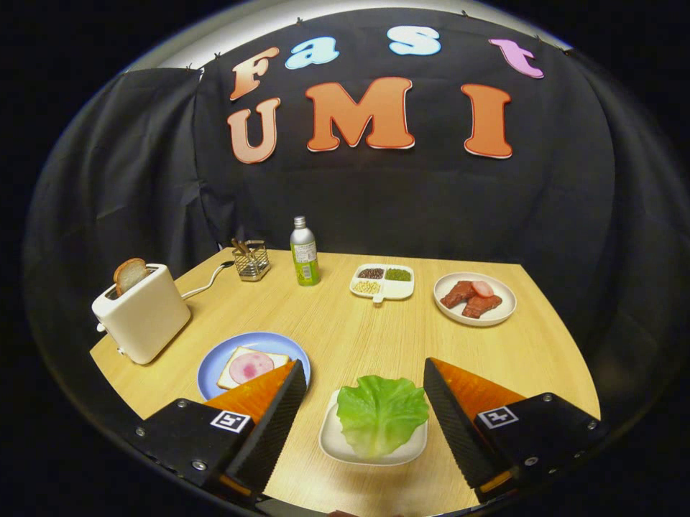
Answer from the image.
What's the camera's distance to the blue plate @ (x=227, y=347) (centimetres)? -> 36.9
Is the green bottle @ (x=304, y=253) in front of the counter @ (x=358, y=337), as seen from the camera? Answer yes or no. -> No.
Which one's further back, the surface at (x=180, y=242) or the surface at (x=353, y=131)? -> surface at (x=180, y=242)
